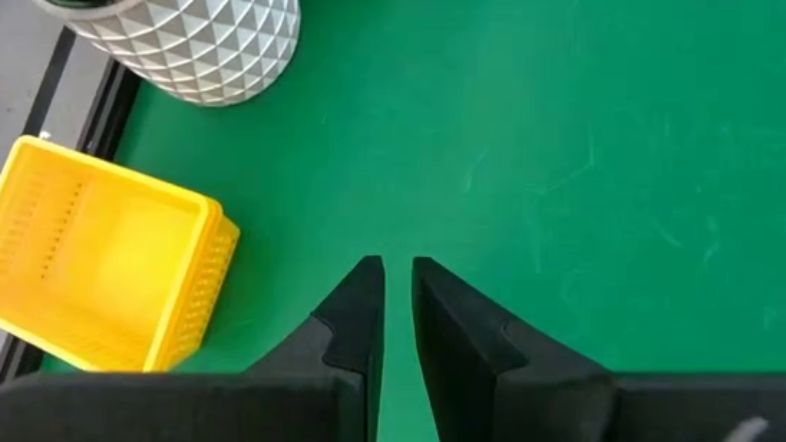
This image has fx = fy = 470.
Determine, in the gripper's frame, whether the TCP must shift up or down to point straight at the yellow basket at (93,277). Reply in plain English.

It's down.

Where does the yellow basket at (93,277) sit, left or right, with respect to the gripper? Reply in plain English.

Going by the photo, left.

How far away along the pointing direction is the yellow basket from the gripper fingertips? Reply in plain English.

19.8 cm or so.

